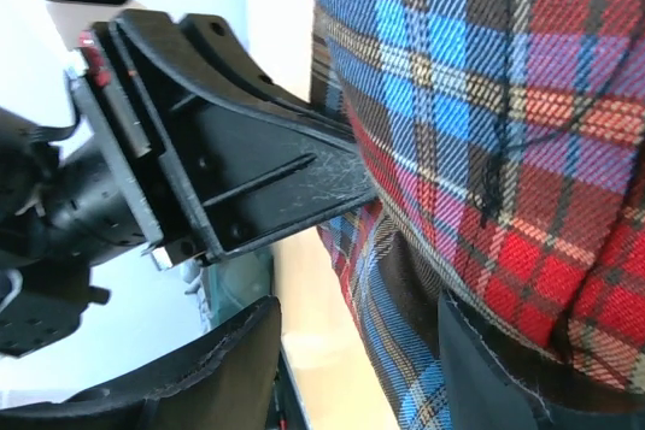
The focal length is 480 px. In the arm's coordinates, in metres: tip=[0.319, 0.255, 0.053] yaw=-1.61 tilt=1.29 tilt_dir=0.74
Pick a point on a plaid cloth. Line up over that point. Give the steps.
Plaid cloth: at (555, 116)
Going straight down, the gripper lands at: (420, 298)
Error right in the picture ≈ 0.074 m
Error up in the picture ≈ 0.048 m
Picture right, in the arm's axes = (cos(yaw), sin(yaw)) = (cos(-1.61), sin(-1.61)) = (-0.039, -0.999)
Picture up, in the arm's axes = (-sin(yaw), cos(yaw)) = (0.999, -0.039)
Move = error right · picture right + error up · picture up = 0.074 · (-0.039, -0.999) + 0.048 · (0.999, -0.039) = (0.045, -0.076) m
Goal = tip + move = (0.319, 0.255) + (0.045, -0.076) = (0.364, 0.179) m
Length of the move = √(0.045² + (-0.076)²) = 0.088 m
Lined up before moving (within 0.02 m)? 0.088 ≥ 0.02, so no
